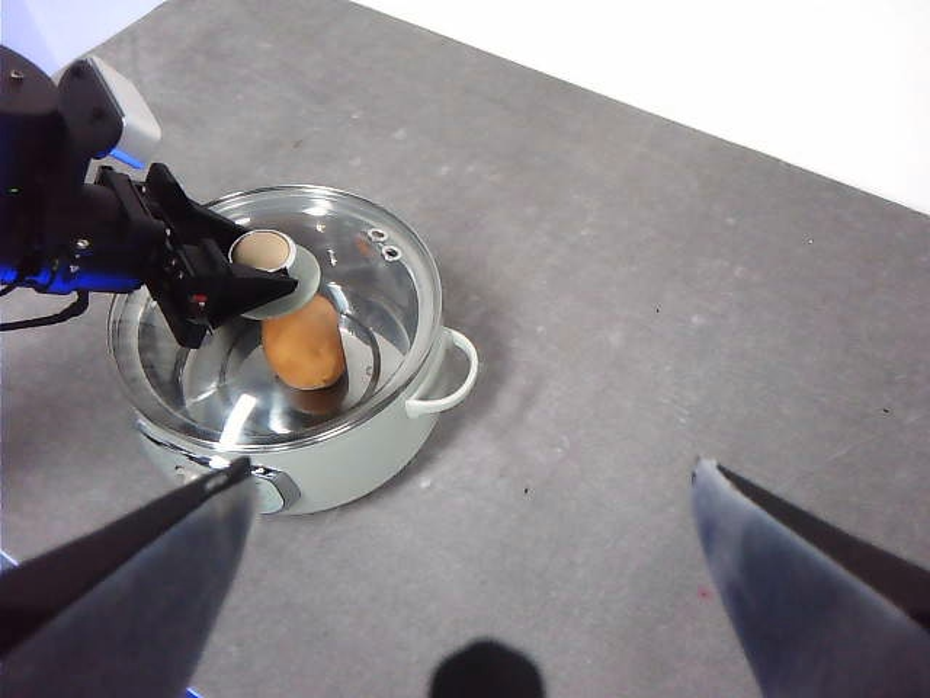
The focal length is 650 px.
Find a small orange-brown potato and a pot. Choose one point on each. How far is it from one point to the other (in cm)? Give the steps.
Small orange-brown potato: at (301, 341), depth ≈ 50.5 cm
Pot: at (211, 403), depth ≈ 54.5 cm
Gap across the image ≈ 9.9 cm
Depth gap = 54.5 − 50.5 = 4.0 cm
Straight-line distance = √(gap across the image² + depth gap²) = √(9.9² + 4.0²) = 10.7 cm
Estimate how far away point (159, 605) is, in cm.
9.5
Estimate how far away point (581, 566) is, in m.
0.523
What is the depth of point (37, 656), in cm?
7.2
